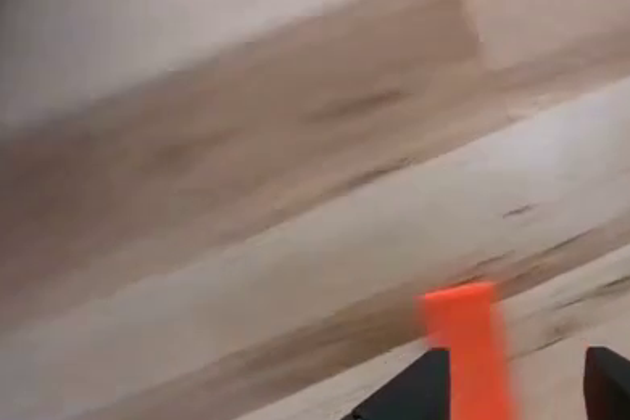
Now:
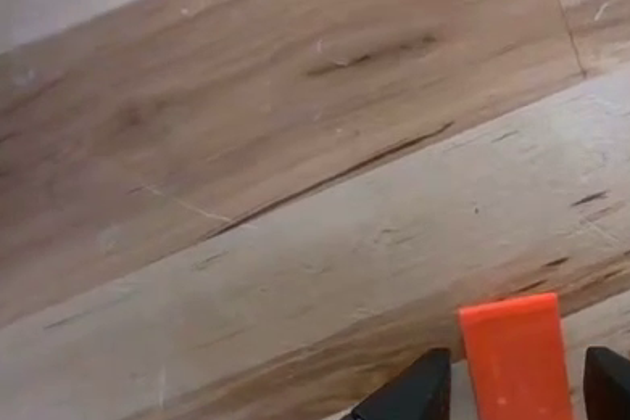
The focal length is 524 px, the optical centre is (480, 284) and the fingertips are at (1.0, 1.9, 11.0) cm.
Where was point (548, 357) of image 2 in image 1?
[492, 332]
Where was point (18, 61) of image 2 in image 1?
[76, 120]
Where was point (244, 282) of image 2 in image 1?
[258, 277]
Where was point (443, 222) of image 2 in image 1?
[409, 231]
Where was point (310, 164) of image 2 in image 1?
[303, 189]
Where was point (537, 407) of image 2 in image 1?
[481, 372]
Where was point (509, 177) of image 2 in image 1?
[457, 196]
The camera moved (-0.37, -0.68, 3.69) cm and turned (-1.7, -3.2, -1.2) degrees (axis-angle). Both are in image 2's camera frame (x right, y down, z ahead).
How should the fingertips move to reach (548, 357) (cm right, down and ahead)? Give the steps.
Match in image 1: (492, 332)
Lens distortion: small
Corrected for the turn = (492, 332) rotated by (1.7, 3.2, 1.2) degrees = (520, 317)
Disparity in y = 317 − 357 = -40 px
Pixels from centre = 317 − 284 = 33 px
Depth = (focal length × move down − pixels from centre × move ahead) ÷ disparity = (524 × (-0.68) − 33 × 3.69) ÷ (-40) = (-356.32 − 121.77) ÷ (-40) = -478.09 ÷ (-40) = 12.0 cm
Right of the camera = (x − centre x) × depth ÷ focal length = (548 − 480) × 12.0 ÷ 524 = 1.6 cm
Down from the camera = (y − centre y) × depth ÷ focal length = (357 − 284) × 12.0 ÷ 524 = 1.7 cm
From the fingertips = (right, down, depth) − fingertips = (1.6, 1.7, 12.0) − (1.0, 1.9, 11.0) = (0.6, -0.2, 1.0) cm
Would closing now pinch that exact spot? maybe
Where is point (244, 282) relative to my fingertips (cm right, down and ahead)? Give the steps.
Match in image 1: (258, 277)
Lens distortion: small
Corrected for the turn = (258, 277) rotated by (1.7, 3.2, 1.2) degrees = (292, 258)
Disparity in x = 292 − 244 = 48 px
Pixels from centre = 292 − 480 = -188 px
Depth = (focal length × move right − pixels from centre × move ahead) ÷ disparity = (524 × (-0.37) − (-188) × 3.69) ÷ 48 = (-193.88 − (-693.72)) ÷ 48 = 499.84 ÷ 48 = 10.4 cm
Right of the camera = (x − centre x) × depth ÷ focal length = (244 − 480) × 10.4 ÷ 524 = -4.7 cm
Down from the camera = (y − centre y) × depth ÷ focal length = (282 − 284) × 10.4 ÷ 524 = 0.0 cm
From the fingertips = (right, down, depth) − fingertips = (-4.7, 0.0, 10.4) − (1.0, 1.9, 11.0) = (-5.7, -1.9, -0.6) cm
Would closing now pinch that exact spot? no
